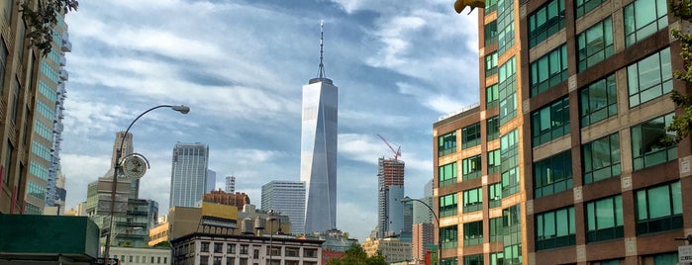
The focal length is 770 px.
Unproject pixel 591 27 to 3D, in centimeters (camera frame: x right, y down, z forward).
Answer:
(1308, -562, 4106)

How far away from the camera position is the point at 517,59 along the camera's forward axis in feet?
174

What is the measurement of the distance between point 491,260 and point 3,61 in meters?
45.9

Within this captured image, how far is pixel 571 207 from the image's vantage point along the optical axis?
137ft

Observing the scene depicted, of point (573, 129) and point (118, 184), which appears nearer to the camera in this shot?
point (118, 184)

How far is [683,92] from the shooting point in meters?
33.2

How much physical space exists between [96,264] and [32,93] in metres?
11.3

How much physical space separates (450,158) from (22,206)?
1760 inches

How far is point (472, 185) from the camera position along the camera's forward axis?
230 ft

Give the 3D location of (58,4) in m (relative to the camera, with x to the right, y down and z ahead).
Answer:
(-6.89, -3.08, 18.50)

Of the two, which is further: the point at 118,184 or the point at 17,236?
the point at 118,184

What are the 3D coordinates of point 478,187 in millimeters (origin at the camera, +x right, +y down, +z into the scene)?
(11909, 4933, 69188)

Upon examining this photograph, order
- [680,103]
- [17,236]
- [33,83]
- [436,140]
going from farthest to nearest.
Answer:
[436,140] → [33,83] → [17,236] → [680,103]

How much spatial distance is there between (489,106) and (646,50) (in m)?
32.3

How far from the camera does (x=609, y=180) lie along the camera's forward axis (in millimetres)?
38312

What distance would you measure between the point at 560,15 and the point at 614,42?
5.97 m

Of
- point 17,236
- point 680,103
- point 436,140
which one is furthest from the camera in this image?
point 436,140

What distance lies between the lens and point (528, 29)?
4812cm

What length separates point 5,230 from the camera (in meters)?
27.0

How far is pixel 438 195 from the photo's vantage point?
249 ft

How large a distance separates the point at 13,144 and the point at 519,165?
32.4 metres

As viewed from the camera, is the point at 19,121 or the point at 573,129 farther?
the point at 573,129

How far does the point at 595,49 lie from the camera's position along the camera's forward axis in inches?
1602
